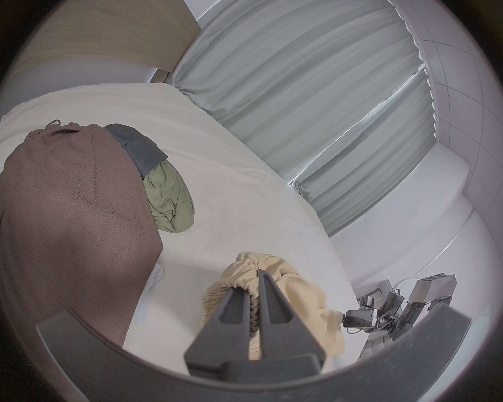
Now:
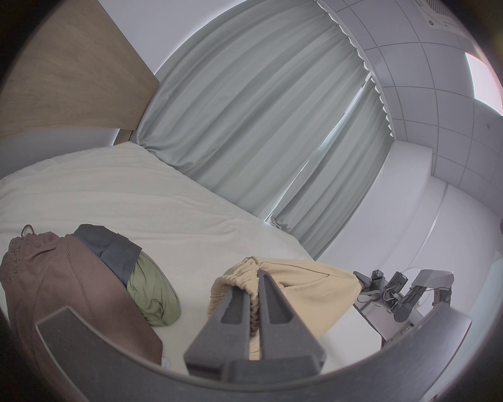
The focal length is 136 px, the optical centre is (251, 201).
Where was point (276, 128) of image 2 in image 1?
[318, 90]
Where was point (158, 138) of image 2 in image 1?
[194, 82]
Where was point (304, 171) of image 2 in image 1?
[339, 141]
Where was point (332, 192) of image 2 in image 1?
[363, 173]
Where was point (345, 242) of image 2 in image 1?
[361, 228]
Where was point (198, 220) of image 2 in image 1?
[225, 158]
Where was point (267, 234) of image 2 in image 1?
[289, 195]
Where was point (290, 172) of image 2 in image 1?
[324, 139]
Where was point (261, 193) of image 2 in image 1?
[290, 153]
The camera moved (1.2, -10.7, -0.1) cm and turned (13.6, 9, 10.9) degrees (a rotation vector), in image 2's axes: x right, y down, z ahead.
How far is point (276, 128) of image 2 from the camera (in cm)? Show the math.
In image 1: (318, 90)
Lens distortion: too large to triangulate
Depth ≈ 107.3 cm
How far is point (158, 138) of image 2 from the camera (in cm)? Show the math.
In image 1: (194, 82)
Lens distortion: too large to triangulate
Depth ≈ 82.6 cm
